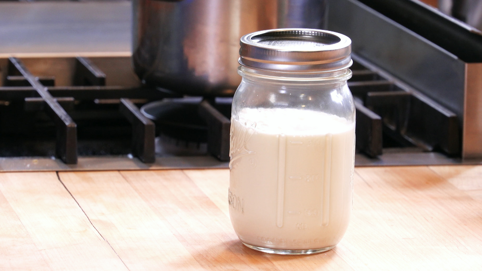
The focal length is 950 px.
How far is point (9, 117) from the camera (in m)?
0.94
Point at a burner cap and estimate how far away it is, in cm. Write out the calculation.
Location: (178, 118)
Edge pixels: (144, 104), (206, 130)
Size in the image = √((206 - 144)² + (130 - 104)²) = 67 px
Real size ≈ 6.4 cm
Distance from the camera = focal length × real size / size in the image = 950 × 6.4 / 67 = 90.7 cm
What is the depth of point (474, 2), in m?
0.98
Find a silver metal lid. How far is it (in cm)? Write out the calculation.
Location: (295, 50)
Edge pixels: (239, 49), (350, 51)
Size in the image = √((350 - 239)² + (51 - 49)²) = 111 px
Real size ≈ 7.0 cm
Distance from the camera = focal length × real size / size in the image = 950 × 7.0 / 111 = 59.9 cm
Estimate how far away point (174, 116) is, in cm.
90.6
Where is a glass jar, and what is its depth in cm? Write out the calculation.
Location: (292, 142)
Edge pixels: (288, 252), (298, 28)
Size in the image = √((298 - 288)² + (252 - 28)²) = 224 px
Real size ≈ 14.5 cm
Distance from the camera = focal length × real size / size in the image = 950 × 14.5 / 224 = 61.5 cm
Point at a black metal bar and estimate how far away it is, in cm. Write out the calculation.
Location: (53, 112)
Edge pixels: (15, 57), (76, 161)
Size in the image = √((76 - 15)² + (161 - 57)²) = 121 px
Real size ≈ 10.2 cm
Distance from the camera = focal length × real size / size in the image = 950 × 10.2 / 121 = 80.1 cm
